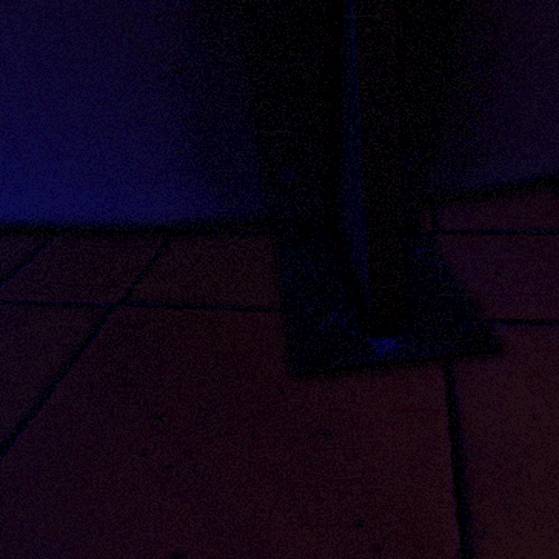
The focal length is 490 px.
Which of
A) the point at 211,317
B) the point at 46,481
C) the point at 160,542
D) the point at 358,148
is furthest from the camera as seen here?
the point at 211,317

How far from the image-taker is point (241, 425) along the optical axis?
98cm

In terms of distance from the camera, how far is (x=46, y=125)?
1.45m

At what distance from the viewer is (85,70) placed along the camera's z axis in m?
1.31

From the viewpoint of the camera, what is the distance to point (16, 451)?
3.23 feet

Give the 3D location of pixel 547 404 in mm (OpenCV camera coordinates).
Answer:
(531, 250, 946)

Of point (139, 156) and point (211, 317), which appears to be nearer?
point (211, 317)

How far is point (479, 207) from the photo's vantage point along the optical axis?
1.69 m

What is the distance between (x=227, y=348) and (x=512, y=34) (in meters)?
1.07

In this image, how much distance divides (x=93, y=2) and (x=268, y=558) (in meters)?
1.22

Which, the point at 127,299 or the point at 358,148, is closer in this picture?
the point at 358,148

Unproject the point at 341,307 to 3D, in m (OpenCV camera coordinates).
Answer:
(0.16, 0.08, 1.27)

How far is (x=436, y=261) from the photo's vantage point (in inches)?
55.4

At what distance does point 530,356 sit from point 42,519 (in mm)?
1030

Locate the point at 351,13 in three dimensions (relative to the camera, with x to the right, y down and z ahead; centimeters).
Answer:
(14, -51, 101)

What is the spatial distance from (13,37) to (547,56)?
1.37 metres

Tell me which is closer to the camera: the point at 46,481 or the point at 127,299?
the point at 46,481

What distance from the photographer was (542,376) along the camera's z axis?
1.01 meters

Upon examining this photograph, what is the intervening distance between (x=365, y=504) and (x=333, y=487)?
0.06 m

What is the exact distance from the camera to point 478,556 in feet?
2.33

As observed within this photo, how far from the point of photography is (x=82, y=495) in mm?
880

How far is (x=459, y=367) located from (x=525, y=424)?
186 mm

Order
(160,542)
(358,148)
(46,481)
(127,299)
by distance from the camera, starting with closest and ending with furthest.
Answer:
(160,542), (46,481), (358,148), (127,299)
